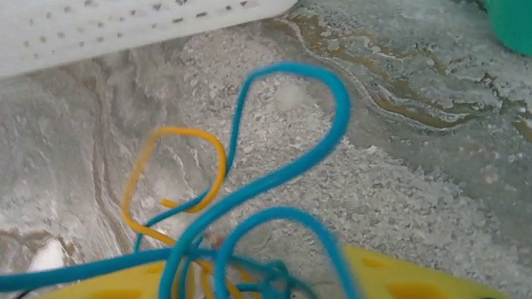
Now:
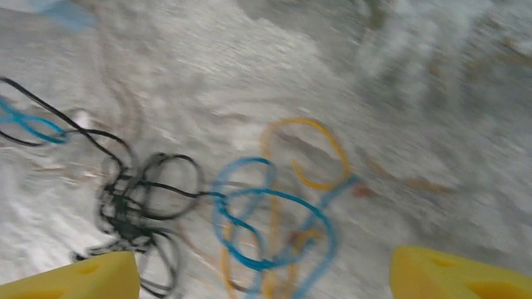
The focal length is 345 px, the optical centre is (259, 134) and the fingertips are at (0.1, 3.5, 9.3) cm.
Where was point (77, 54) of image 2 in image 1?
[59, 146]
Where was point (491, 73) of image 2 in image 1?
out of view
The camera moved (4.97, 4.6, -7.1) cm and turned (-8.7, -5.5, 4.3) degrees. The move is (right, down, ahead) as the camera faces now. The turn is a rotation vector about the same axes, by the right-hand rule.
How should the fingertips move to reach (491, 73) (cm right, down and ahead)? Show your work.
In image 1: out of view, so can't triangulate
Depth by eye: about 13.4 cm
Right of the camera = (x - centre x) * depth / focal length = (491 - 259) * 13.4 / 345 = 9.0 cm
Down from the camera = (y - centre y) * depth / focal length = (73 - 134) * 13.4 / 345 = -2.4 cm
From the fingertips = (right, down, depth) - fingertips = (9.0, -2.4, 13.4) - (0.1, 3.5, 9.3) = (8.9, -5.9, 4.1) cm
Between the fingers? no
